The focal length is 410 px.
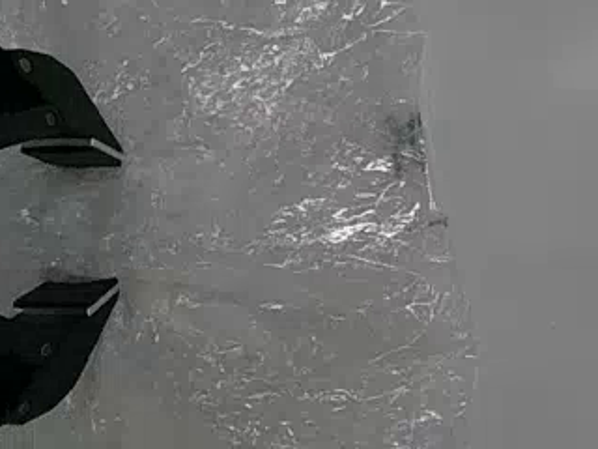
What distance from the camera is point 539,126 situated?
0.20m

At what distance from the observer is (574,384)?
0.19 m

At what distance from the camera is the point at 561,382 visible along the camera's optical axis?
0.19m

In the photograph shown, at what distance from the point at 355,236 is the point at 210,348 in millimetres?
83

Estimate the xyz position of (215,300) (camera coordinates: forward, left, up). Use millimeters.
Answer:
(182, 37, -34)

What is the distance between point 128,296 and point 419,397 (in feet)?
0.46

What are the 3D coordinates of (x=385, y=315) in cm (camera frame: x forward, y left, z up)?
(18.8, -4.0, -4.2)

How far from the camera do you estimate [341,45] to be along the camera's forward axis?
0.632 ft

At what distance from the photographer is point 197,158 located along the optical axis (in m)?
0.19

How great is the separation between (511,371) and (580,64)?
153 mm

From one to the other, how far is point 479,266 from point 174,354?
14.6 centimetres

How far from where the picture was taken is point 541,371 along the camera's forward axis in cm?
19.3

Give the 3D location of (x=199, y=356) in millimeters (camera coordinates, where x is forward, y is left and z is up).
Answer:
(182, 45, -59)

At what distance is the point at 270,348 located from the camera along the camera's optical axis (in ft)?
0.60

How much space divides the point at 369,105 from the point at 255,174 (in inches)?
2.50

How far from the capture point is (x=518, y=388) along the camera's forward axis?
19.3cm

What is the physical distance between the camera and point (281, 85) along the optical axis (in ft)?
0.62

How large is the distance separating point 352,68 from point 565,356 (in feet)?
0.56
